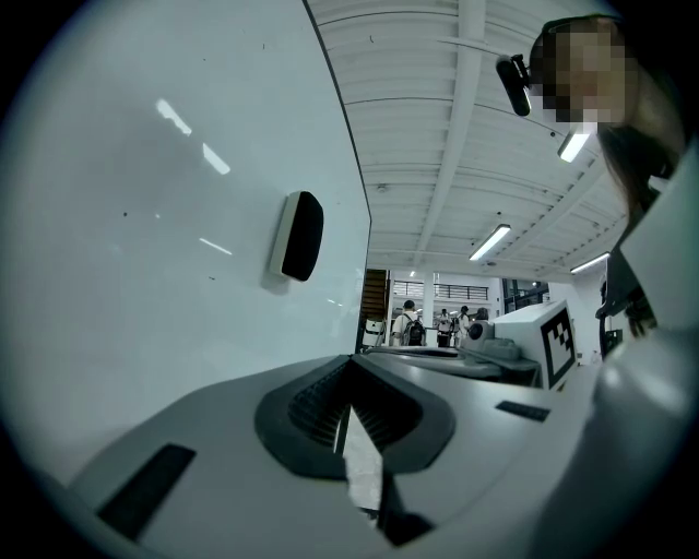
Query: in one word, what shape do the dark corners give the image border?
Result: round
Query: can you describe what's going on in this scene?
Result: a wide fisheye view shows a gripper with grey fingers near a big glossy white surface that has a black and white object on it. someone with a blurred-out face leans in at the upper right, and a few people stand in the background of a large room with a white ceiling and strip lights.
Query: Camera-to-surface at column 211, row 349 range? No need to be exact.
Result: The surface at column 211, row 349 sits about 116 millimetres away.
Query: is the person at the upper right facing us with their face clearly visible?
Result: no, it's pixelated
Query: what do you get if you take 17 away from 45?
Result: 28
